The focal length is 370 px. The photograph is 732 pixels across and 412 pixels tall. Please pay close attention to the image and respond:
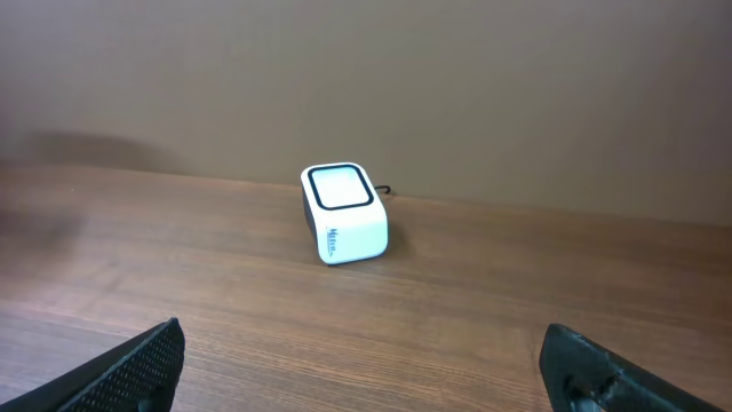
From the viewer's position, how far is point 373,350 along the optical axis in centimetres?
33.1

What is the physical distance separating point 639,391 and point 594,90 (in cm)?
55.4

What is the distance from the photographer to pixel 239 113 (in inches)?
25.24

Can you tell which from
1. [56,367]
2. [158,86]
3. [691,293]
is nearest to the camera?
[56,367]

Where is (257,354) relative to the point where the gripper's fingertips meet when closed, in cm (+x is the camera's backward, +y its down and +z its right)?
(-23.1, 9.6, -9.2)

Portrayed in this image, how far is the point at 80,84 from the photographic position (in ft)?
2.257

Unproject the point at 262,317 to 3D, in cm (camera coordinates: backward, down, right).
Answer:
(-36.8, 11.2, -9.9)

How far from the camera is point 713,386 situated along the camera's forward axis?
11.83 inches

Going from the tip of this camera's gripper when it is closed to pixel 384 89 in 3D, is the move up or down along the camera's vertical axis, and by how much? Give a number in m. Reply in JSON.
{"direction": "up", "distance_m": 0.212}

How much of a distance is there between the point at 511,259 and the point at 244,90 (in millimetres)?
491

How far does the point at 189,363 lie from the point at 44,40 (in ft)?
2.300

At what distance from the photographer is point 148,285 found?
41.3 centimetres

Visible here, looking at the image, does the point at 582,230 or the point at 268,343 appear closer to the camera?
the point at 268,343

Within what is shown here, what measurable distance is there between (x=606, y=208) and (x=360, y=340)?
461 mm

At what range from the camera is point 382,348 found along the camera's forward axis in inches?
13.10

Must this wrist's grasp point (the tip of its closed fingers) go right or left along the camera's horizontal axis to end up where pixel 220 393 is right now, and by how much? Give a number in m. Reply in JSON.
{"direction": "left", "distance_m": 0.112}

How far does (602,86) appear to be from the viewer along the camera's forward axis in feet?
1.644

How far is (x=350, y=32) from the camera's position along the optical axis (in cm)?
54.4

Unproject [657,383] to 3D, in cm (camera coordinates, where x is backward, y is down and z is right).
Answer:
(-6.4, 3.1, 5.1)

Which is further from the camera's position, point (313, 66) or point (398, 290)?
point (313, 66)

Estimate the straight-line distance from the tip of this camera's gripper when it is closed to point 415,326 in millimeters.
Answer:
281

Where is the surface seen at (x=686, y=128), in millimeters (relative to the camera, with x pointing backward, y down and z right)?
(-500, -104, 442)

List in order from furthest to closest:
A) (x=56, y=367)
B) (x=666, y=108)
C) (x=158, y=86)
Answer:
(x=158, y=86)
(x=666, y=108)
(x=56, y=367)

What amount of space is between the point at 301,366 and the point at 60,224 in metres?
0.465

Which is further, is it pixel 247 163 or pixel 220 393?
pixel 247 163

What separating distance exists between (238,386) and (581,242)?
459mm

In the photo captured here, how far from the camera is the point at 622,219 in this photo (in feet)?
1.844
